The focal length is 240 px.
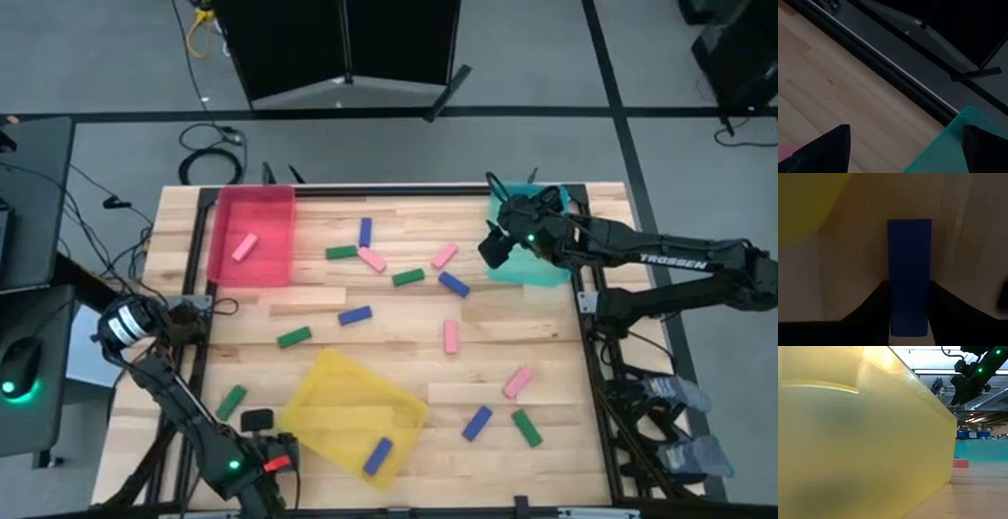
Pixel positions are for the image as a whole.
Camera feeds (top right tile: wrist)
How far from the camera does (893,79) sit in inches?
14.81

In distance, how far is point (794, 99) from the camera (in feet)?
1.05

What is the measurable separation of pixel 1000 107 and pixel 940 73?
1.518ft

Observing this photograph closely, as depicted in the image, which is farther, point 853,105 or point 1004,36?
point 1004,36

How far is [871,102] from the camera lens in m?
0.35

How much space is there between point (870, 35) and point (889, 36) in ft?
0.48

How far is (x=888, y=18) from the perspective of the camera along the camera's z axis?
1.84 meters

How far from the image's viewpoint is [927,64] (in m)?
1.67

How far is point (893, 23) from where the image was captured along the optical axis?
1.82 metres

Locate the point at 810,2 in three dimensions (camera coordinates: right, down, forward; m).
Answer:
(-0.143, -0.145, 0.412)

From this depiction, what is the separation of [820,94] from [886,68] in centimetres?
11.0

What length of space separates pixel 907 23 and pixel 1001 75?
81.7 cm

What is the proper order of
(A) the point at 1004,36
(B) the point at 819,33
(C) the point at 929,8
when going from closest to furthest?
(B) the point at 819,33 < (A) the point at 1004,36 < (C) the point at 929,8

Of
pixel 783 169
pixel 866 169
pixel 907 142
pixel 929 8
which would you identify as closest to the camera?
pixel 783 169

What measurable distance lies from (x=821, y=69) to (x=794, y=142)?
119 mm

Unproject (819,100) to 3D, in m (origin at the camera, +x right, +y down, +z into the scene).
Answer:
(-0.103, 0.020, 0.329)

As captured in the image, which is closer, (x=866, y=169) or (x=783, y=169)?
(x=783, y=169)

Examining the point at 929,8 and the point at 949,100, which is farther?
the point at 929,8

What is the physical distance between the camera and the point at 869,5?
6.033 feet

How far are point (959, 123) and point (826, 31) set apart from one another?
0.846ft

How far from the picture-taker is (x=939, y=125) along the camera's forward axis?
360 millimetres

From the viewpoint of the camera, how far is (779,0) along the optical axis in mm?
417

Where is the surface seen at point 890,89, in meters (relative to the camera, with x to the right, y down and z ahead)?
(-0.004, 0.005, 0.374)
